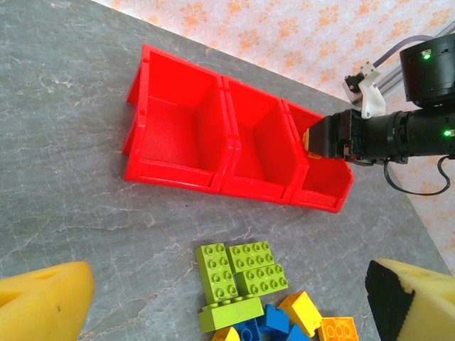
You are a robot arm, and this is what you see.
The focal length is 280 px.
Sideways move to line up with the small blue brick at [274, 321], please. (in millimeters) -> Right by 52 mm
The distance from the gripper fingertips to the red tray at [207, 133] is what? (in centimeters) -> 31.7 cm
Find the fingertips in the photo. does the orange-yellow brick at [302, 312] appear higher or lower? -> Lower
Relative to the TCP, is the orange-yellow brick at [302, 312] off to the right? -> Yes
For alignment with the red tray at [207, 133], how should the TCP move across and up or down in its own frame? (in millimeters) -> Left by 29 mm; down by 52 mm
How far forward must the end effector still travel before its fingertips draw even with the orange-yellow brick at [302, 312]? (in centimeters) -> 15.9 cm
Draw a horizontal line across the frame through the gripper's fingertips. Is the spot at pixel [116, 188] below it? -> No
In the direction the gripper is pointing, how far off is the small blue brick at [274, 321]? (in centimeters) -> 13.7 cm
